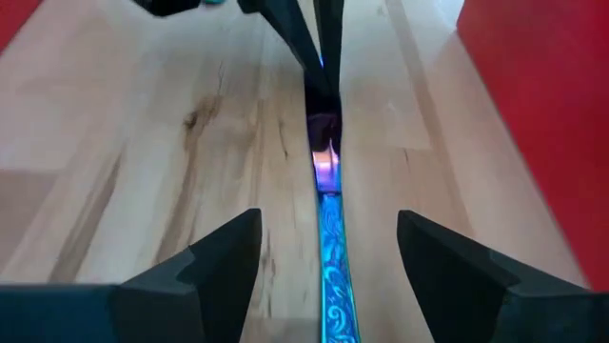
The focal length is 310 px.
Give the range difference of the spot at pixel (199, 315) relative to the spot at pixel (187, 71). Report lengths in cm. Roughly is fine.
-13 cm.
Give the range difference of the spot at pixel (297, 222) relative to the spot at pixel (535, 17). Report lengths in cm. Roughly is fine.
-3 cm.
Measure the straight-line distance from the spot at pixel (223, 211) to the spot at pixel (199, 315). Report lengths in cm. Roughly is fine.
8 cm.
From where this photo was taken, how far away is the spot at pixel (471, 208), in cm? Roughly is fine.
14 cm.
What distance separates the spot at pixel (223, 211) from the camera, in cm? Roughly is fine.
13 cm.
